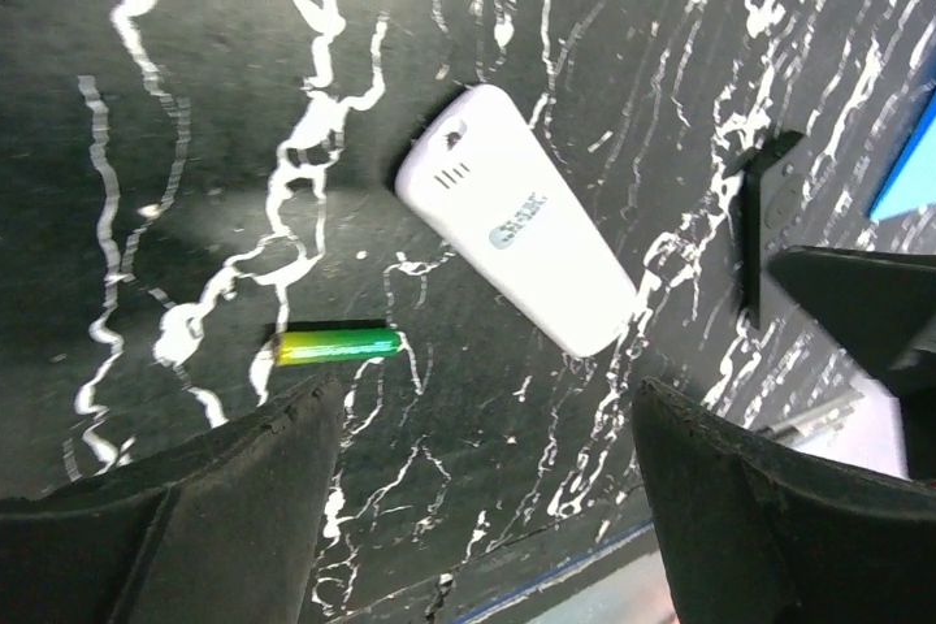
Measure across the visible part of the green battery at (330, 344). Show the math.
Actual span: about 4.2 cm
Endpoints: (277, 349), (399, 339)
Span in the image = sqrt((399 - 277)^2 + (349 - 339)^2) = 122 px
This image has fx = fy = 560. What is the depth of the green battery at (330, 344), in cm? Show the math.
Distance = focal length * actual span / span in the image = 560 * 4.2 / 122 = 19.3 cm
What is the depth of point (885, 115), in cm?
36.0
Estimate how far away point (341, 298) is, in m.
0.19
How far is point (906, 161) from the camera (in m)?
0.41
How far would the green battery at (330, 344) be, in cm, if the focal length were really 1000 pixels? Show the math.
Distance = focal length * actual span / span in the image = 1000 * 4.2 / 122 = 34.4 cm
